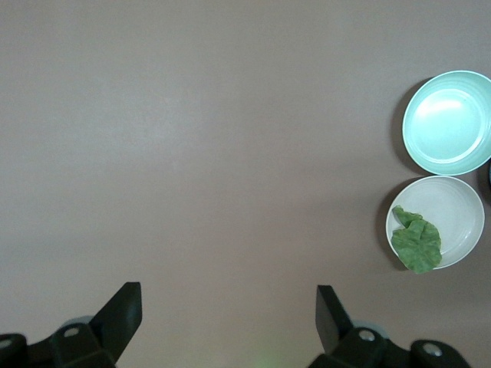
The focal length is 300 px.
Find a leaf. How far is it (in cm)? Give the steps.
Pixel: (416, 241)
Opposite edges: (416, 213), (416, 272)
Size in the image = 272 - 213 = 59 px
True size ≈ 12.1 cm
Depth = focal length × true size / size in the image = 300 × 12.1 / 59 = 61.5 cm
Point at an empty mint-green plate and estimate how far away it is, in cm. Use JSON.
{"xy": [449, 123], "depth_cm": 58.1}
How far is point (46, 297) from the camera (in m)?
0.663
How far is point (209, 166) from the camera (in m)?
0.608
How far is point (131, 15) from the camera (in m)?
0.562
